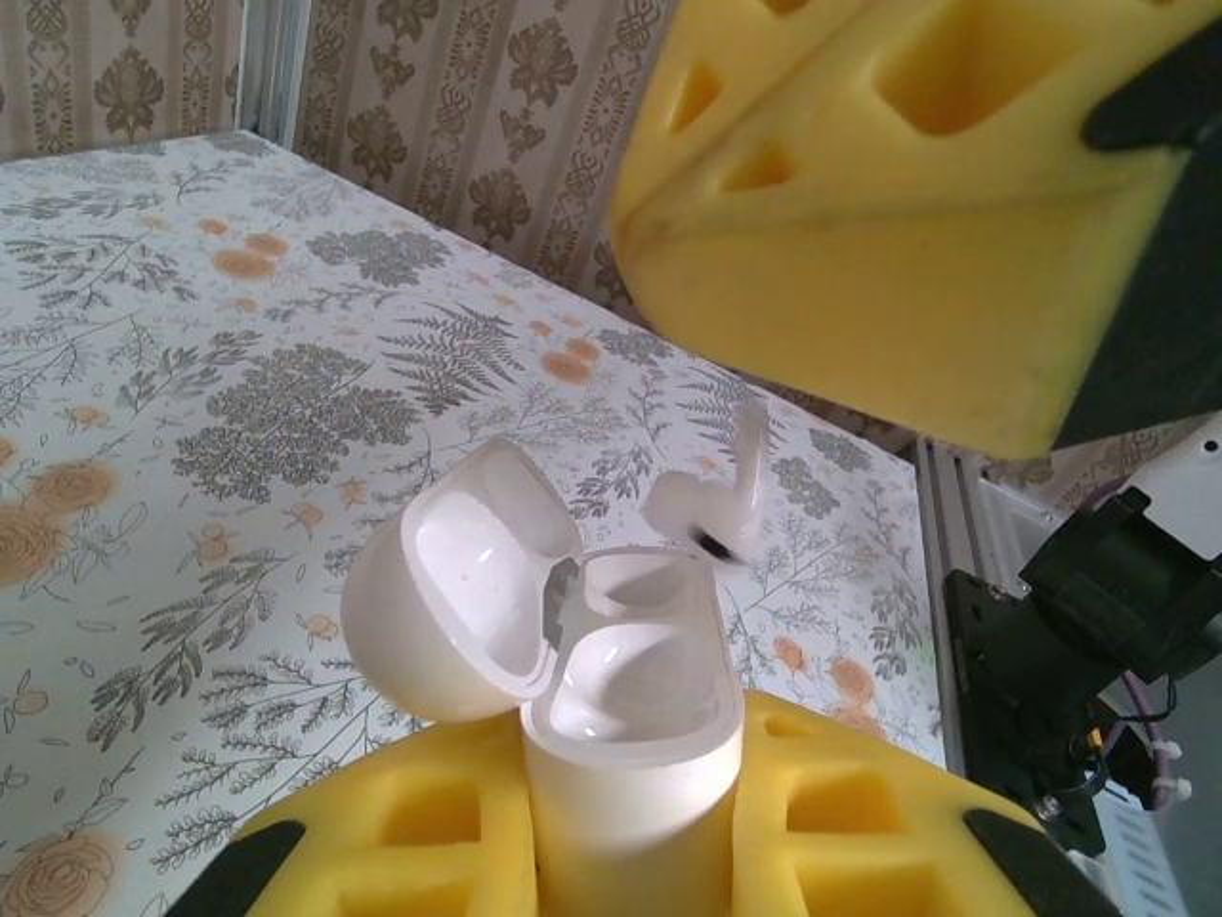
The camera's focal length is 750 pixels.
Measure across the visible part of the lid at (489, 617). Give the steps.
True span ≈ 2.1 cm
Opposite edges: (401, 512), (547, 686)
Apparent span = sqrt((547 - 401)^2 + (686 - 512)^2) = 227 px
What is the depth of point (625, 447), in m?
0.52
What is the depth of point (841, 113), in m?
0.05
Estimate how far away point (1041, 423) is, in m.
0.06
